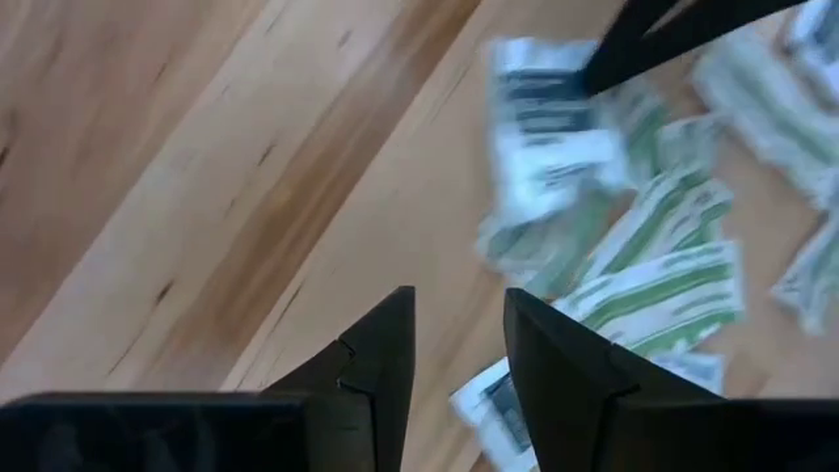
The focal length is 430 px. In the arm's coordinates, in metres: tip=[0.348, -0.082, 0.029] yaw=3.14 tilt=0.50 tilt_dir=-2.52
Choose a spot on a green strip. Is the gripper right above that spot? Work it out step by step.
Green strip: at (633, 300)
Spot straight below the gripper: (426, 297)
Offset right in the image: about 0.082 m
Offset up in the image: about -0.007 m
Image right, in the arm's axes = (cos(yaw), sin(yaw)) = (cos(3.14), sin(3.14)) = (-1.000, 0.002)
Image up, in the arm's axes = (-sin(yaw), cos(yaw)) = (-0.002, -1.000)
Move = offset right * image right + offset up * image up = 0.082 * (-1.000, 0.002) + (-0.007) * (-0.002, -1.000) = (-0.082, 0.007) m
Goal = tip + move = (0.348, -0.082) + (-0.082, 0.007) = (0.266, -0.075) m
Distance to move = sqrt((-0.082)^2 + 0.007^2) = 0.082 m
Lined up (within 0.02 m)? 0.082 >= 0.02, so no
